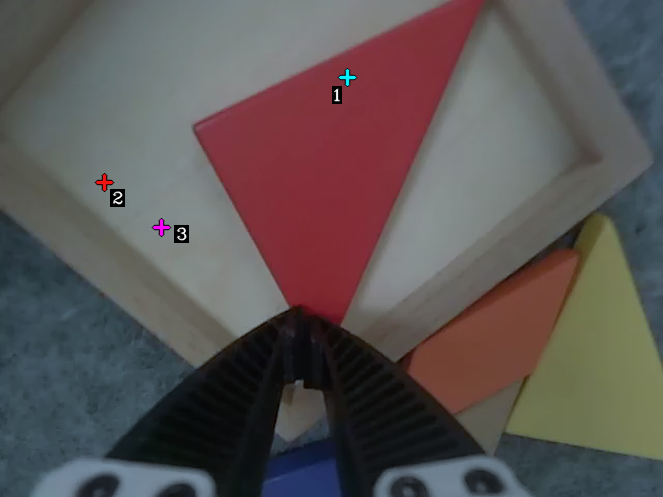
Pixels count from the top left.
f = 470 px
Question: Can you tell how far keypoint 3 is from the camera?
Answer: About 120 millimeters.

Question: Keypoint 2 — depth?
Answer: Its depth is about 116 millimeters.

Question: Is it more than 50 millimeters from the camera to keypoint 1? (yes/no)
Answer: yes

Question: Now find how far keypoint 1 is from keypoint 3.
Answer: ~59 millimeters

